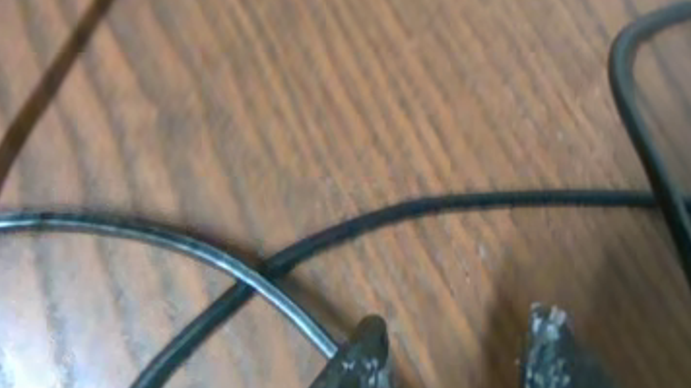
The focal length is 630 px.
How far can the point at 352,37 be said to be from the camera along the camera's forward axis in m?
0.178

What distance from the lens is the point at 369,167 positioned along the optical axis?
168 mm

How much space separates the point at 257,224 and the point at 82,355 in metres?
0.047

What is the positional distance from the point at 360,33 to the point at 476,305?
0.081m

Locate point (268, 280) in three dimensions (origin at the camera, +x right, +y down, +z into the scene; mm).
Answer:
(-18, 21, 159)

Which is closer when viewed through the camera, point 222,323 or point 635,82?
point 222,323

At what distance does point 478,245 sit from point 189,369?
7.5 centimetres

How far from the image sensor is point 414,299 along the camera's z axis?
0.160m

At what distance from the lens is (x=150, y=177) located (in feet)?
0.542

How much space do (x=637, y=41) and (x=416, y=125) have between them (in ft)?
0.251

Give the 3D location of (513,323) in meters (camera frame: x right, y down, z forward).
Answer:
(0.043, 0.033, 0.159)

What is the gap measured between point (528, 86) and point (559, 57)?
0.048 feet

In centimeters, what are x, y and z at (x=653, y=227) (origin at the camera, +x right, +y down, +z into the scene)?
(8.6, 1.0, 16.6)

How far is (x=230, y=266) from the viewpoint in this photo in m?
0.160

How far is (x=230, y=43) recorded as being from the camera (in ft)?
0.575

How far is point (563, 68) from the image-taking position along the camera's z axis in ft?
0.584

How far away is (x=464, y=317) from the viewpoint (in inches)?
6.26

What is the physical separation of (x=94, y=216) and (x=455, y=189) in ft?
0.293

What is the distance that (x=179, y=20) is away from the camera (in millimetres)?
176
